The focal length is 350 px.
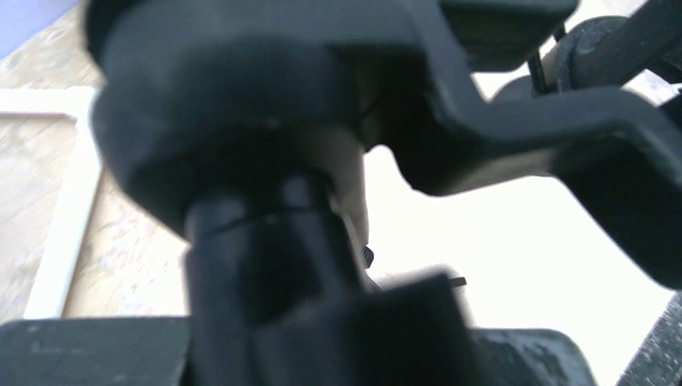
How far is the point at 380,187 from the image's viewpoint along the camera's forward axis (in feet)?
1.127

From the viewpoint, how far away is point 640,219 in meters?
0.073

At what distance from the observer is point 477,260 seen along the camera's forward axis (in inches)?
12.57

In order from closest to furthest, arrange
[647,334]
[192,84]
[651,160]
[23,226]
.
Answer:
[192,84] < [651,160] < [647,334] < [23,226]

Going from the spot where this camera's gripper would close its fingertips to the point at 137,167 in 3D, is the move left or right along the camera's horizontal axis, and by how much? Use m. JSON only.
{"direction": "left", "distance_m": 0.020}

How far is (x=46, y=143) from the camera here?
374 mm

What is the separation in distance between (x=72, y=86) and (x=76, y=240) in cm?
19.1

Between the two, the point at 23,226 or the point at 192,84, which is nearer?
the point at 192,84

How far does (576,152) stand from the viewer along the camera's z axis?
0.068m

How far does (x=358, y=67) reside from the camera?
5.2 centimetres

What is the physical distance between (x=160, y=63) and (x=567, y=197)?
0.374 m

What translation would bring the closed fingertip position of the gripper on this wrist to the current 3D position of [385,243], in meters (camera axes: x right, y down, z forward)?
(0.045, 0.022, 0.179)

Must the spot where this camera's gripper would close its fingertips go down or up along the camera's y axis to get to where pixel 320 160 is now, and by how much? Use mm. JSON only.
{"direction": "up", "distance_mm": 29}

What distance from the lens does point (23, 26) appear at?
40.8 centimetres

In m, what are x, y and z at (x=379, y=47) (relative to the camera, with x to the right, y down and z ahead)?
(0.005, -0.022, 0.051)

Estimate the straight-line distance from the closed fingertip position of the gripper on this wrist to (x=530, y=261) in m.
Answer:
0.248

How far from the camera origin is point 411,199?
0.339m

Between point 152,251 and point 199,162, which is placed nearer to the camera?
point 199,162

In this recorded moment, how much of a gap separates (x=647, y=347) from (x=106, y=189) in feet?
1.729

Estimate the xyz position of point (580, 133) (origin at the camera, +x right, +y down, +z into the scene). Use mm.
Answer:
(44, -11, 64)

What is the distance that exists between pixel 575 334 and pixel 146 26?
0.368m

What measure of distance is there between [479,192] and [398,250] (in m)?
0.098

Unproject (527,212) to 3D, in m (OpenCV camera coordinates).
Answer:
(0.174, 0.017, 0.330)

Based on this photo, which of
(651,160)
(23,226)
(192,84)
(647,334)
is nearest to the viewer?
(192,84)

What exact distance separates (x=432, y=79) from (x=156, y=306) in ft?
1.139

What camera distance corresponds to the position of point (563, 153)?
0.221 feet

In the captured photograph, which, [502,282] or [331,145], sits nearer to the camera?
[331,145]
